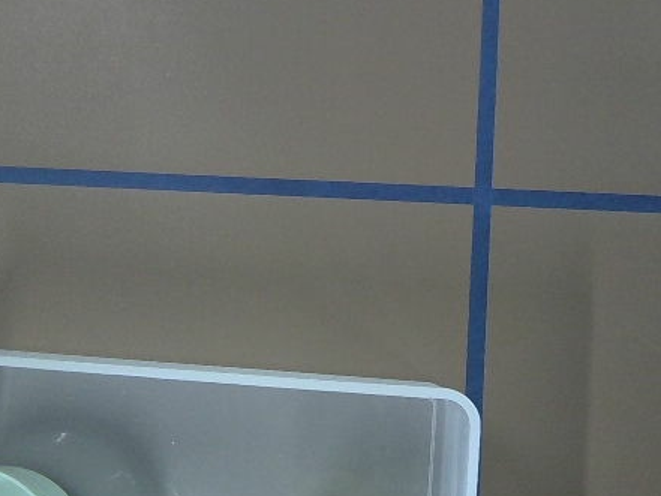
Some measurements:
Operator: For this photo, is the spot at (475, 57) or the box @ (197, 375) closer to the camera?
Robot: The box @ (197, 375).
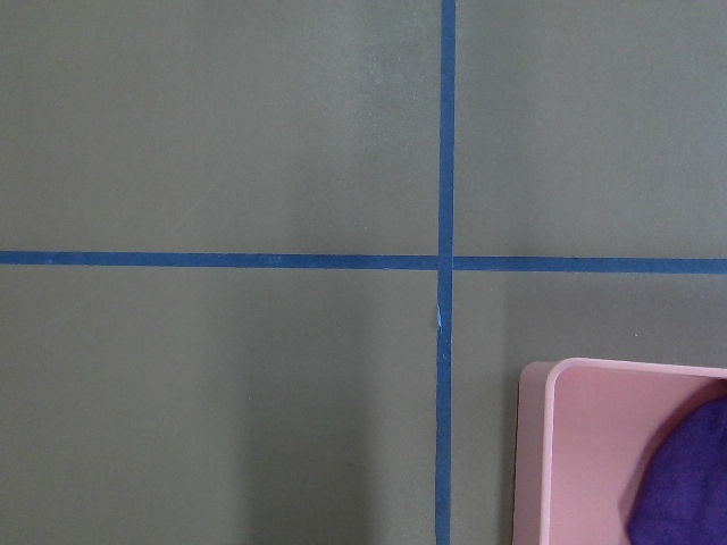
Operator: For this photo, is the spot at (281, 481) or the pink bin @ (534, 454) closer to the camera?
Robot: The pink bin @ (534, 454).
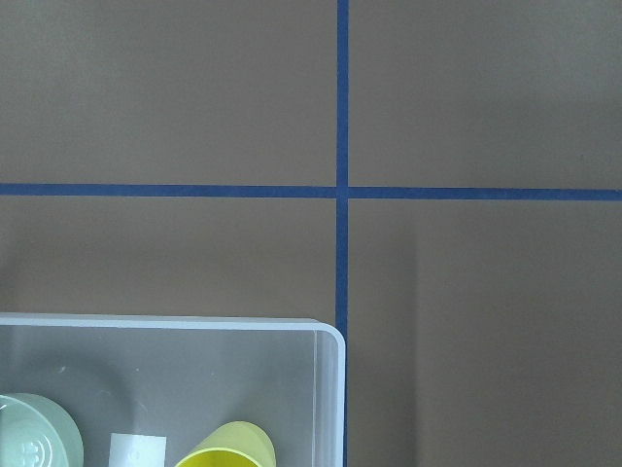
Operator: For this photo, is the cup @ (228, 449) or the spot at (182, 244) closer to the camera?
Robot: The cup @ (228, 449).
